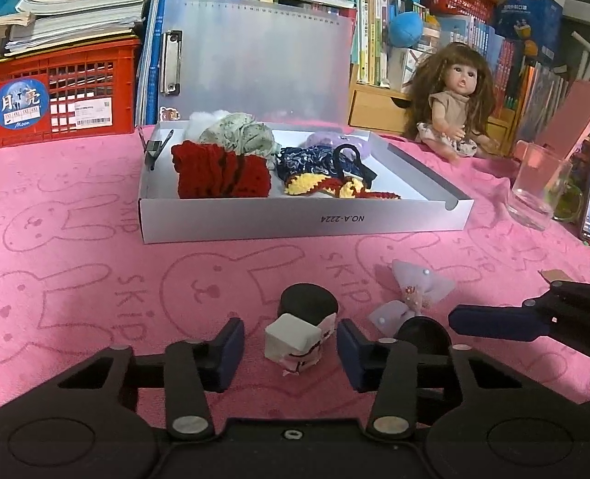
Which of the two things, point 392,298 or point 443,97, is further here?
point 443,97

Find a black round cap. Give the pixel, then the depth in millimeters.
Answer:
(307,303), 188 millimeters

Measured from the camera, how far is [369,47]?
61.1 centimetres

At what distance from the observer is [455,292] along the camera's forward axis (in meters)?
0.23

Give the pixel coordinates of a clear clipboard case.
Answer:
(258, 60)

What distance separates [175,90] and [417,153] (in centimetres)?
40.6

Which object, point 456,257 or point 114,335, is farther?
point 456,257

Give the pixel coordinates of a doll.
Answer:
[455, 101]

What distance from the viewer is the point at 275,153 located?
1.168ft

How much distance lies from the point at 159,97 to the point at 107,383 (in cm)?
46.2

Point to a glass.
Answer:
[540,193]

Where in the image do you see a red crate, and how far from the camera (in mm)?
[33, 101], 367 mm

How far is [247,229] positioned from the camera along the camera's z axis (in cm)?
24.7

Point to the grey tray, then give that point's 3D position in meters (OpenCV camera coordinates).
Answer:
[303,225], at (0.007, -0.011, 0.260)

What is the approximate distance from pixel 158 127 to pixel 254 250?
9.62 inches

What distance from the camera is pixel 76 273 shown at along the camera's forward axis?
190 mm

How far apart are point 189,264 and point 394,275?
5.47 inches

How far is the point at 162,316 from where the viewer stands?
0.18 m

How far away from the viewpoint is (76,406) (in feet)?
0.18

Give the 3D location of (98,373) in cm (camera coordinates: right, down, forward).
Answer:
(-5.4, 3.6, 7.7)

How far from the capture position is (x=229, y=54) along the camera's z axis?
465 mm

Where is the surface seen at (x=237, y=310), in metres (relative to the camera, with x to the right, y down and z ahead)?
(-0.033, 0.040, 0.191)

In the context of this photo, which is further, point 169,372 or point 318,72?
point 318,72
